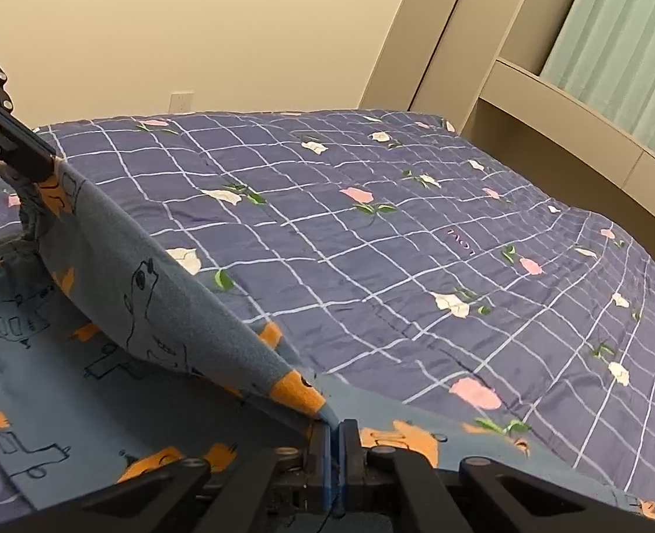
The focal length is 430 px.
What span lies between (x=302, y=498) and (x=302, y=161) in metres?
0.620

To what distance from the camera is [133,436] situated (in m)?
0.226

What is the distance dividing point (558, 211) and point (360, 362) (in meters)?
0.937

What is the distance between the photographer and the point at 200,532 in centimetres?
5.7

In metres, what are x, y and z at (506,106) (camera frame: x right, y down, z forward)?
(0.733, -0.687, 1.614)

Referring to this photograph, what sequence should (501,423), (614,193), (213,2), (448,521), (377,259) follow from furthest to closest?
1. (614,193)
2. (213,2)
3. (377,259)
4. (501,423)
5. (448,521)

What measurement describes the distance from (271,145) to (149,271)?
21.02 inches

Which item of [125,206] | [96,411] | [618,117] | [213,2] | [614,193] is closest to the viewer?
[96,411]

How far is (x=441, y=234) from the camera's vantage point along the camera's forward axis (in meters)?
0.618

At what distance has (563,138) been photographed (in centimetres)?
147.9

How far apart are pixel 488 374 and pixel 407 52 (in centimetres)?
185.9

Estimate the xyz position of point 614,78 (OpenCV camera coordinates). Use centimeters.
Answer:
(135.5, -96.5, 160.6)

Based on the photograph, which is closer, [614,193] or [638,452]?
[638,452]

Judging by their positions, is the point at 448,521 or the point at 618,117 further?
the point at 618,117

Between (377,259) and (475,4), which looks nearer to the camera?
(377,259)

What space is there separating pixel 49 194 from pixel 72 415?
137 mm

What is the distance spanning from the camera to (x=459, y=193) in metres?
0.816

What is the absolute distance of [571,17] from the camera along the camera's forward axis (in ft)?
5.401

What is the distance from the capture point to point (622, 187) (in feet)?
4.441

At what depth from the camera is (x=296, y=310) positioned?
38.1cm

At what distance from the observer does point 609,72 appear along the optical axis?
5.293ft

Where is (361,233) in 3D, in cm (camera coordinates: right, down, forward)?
(4.2, -4.1, 53.5)

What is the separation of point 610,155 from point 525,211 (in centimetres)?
83.6
